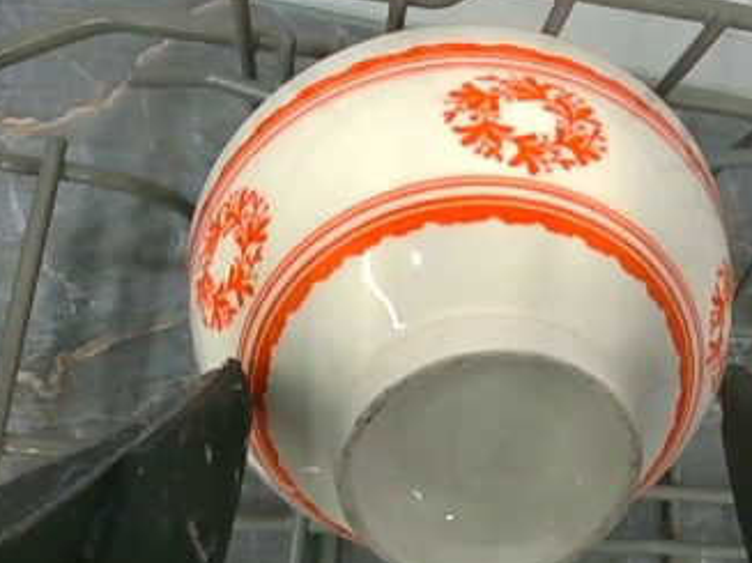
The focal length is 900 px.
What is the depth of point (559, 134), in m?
0.15
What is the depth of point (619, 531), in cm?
23.1
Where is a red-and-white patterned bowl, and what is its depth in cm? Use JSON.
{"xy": [461, 253], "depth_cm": 13.5}
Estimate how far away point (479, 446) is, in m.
0.14
